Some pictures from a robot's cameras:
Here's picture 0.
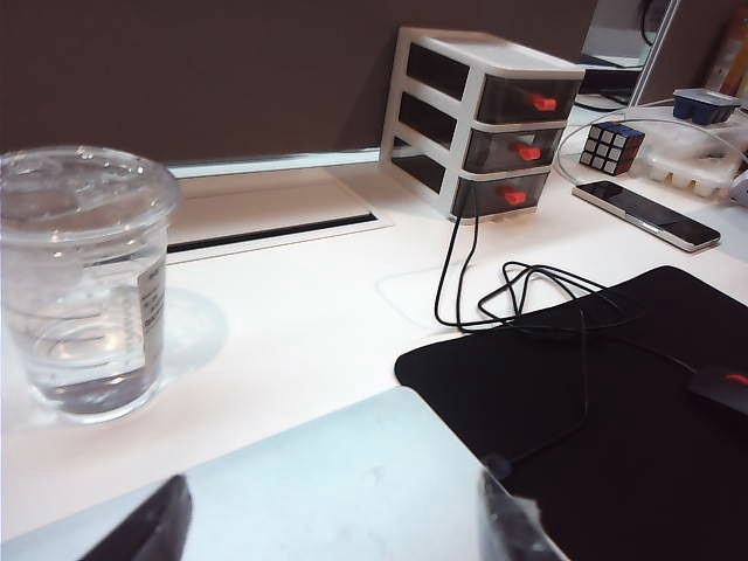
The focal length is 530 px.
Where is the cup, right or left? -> left
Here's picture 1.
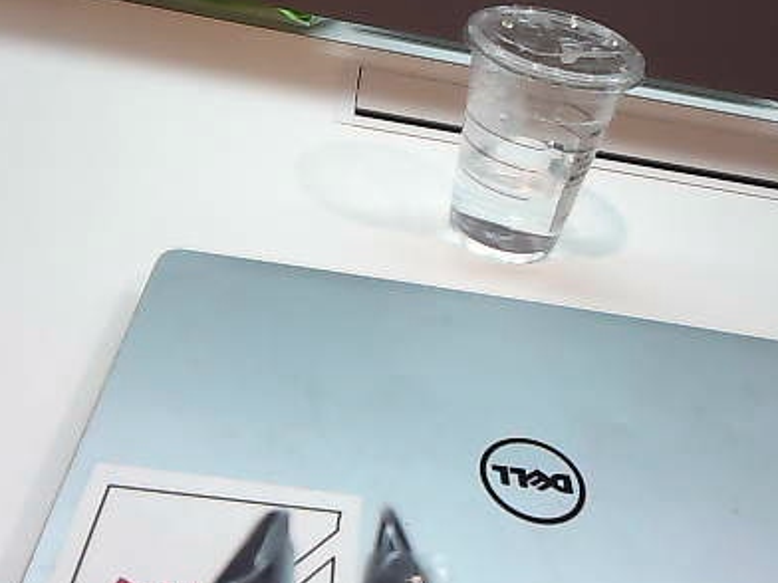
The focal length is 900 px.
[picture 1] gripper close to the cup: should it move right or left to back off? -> left
